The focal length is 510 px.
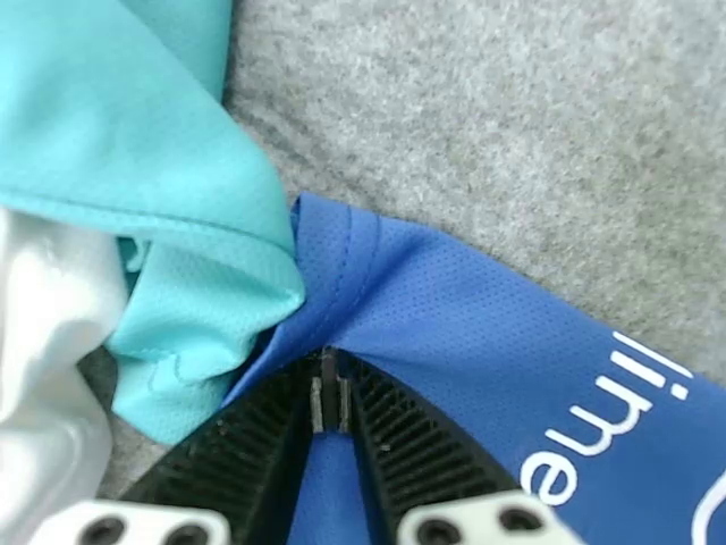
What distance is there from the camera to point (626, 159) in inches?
4.63

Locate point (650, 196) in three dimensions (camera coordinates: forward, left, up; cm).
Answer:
(11.8, -6.8, 1.6)

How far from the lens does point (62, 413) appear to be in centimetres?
10.9

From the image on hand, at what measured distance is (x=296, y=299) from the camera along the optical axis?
0.100 metres

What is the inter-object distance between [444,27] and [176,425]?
0.344 ft

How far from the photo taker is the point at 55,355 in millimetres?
95

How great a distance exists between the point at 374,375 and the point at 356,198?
0.040m

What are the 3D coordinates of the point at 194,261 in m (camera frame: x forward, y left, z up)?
(0.093, 0.028, 0.001)

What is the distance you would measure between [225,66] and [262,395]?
7.1cm

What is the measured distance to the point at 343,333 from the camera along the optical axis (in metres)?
0.117

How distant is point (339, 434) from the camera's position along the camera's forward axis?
120 millimetres

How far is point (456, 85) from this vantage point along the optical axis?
11.7 cm

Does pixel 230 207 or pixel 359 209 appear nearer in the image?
pixel 230 207

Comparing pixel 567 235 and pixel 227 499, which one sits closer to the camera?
pixel 227 499

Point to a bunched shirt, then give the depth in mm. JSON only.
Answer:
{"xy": [148, 170], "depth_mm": 80}

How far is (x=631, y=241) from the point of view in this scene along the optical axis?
0.392ft

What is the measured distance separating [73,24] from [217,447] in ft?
0.232

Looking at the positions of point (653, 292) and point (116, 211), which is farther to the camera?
point (653, 292)
